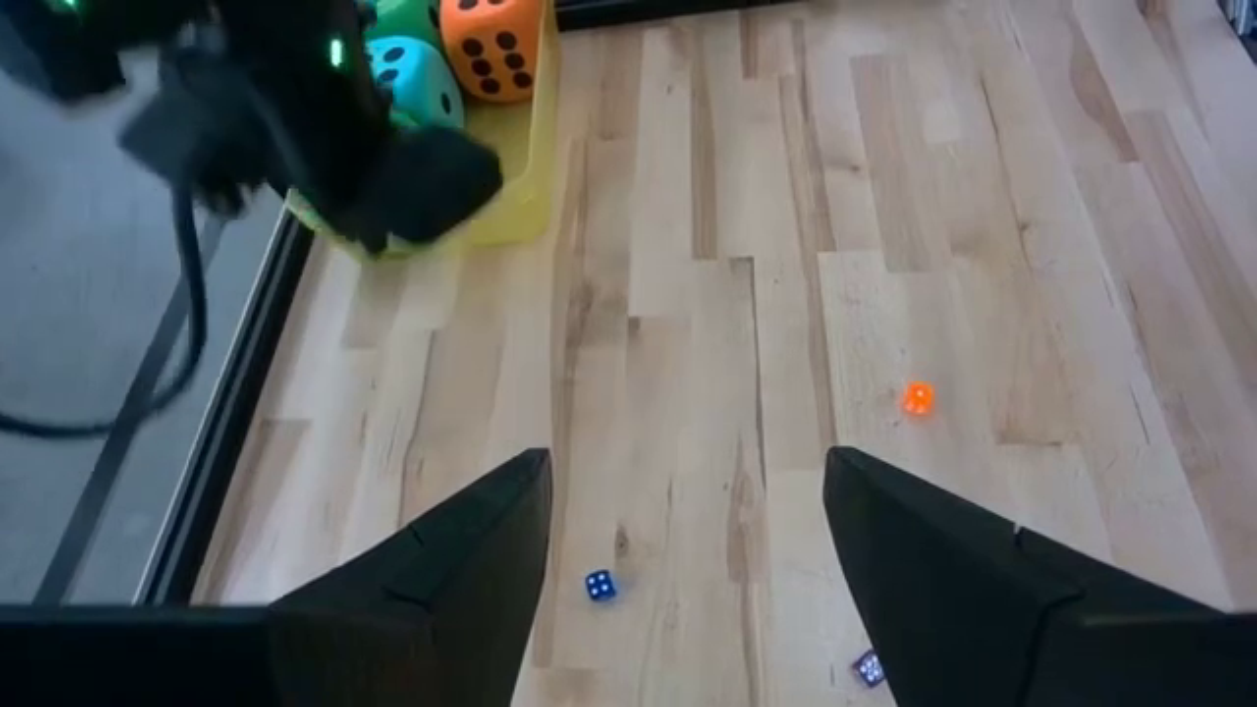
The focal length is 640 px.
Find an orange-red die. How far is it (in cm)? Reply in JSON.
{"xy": [491, 48], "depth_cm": 51.8}
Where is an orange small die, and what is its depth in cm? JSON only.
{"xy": [918, 395], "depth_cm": 37.0}
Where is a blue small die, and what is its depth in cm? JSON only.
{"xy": [600, 586], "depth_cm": 35.0}
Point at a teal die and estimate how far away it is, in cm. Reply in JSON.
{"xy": [413, 71], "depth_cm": 47.9}
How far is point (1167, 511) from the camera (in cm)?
32.8
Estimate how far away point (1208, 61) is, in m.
0.461
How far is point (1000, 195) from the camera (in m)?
0.437
